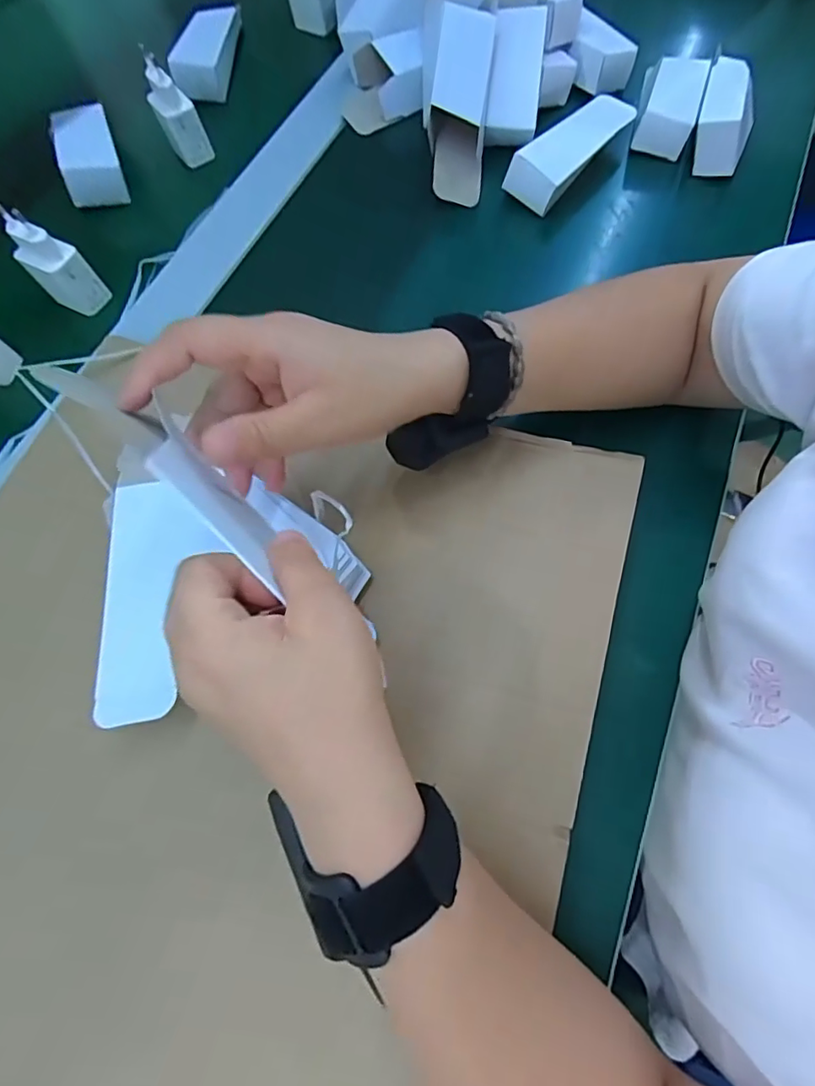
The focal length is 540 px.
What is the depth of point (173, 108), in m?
0.449
